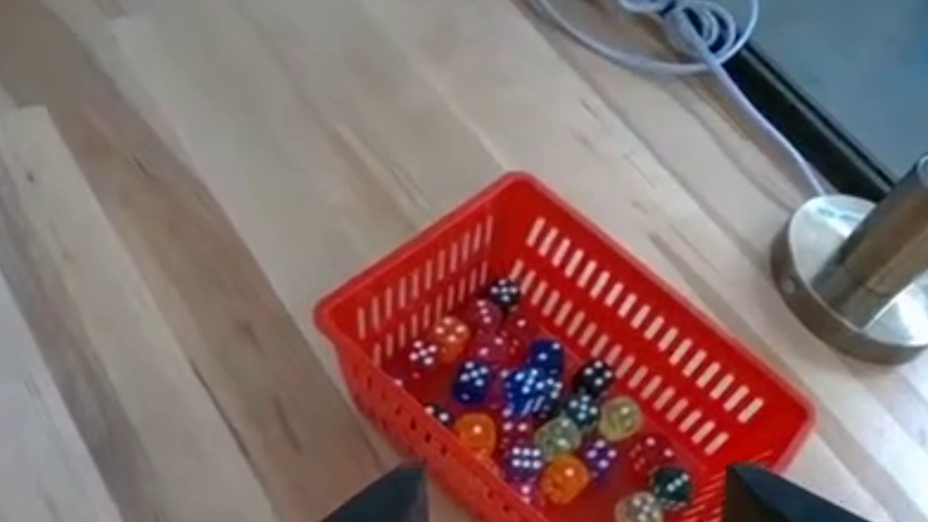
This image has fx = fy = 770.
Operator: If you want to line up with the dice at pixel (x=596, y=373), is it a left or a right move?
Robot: right
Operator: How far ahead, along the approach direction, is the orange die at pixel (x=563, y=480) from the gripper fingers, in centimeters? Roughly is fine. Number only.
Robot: 16
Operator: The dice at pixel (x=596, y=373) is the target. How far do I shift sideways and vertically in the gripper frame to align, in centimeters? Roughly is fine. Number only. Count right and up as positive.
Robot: 2, -6
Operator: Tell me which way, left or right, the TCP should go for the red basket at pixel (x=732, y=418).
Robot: right
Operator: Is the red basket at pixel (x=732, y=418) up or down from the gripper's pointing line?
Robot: down
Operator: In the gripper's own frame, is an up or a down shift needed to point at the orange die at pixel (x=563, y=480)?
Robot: down
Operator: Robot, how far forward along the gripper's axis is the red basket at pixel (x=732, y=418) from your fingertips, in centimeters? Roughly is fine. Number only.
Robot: 18
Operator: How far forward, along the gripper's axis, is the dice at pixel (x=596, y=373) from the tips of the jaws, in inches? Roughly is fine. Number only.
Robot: 8
